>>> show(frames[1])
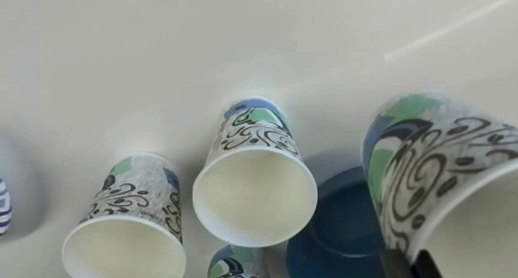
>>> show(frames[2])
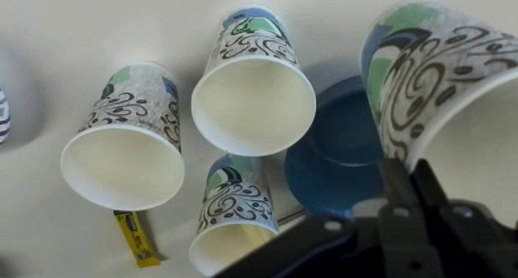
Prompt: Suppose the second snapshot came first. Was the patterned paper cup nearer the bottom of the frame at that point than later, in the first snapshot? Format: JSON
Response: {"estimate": "no"}

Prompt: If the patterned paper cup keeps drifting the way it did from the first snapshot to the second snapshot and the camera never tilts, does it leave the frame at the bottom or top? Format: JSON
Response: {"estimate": "top"}

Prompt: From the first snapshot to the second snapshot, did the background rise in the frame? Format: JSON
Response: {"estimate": "yes"}

